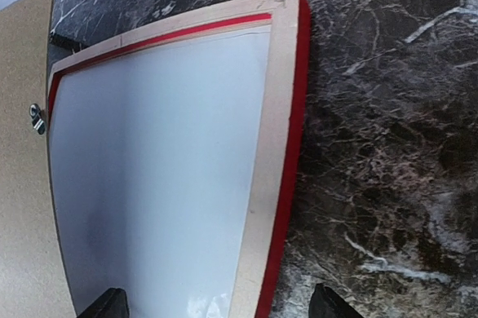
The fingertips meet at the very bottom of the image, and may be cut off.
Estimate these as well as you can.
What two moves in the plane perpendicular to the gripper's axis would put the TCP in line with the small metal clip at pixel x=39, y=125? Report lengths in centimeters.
Move the gripper 11.0 centimeters to the left and 4.5 centimeters up.

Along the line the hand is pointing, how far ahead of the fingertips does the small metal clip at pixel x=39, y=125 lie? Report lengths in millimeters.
80 millimeters.

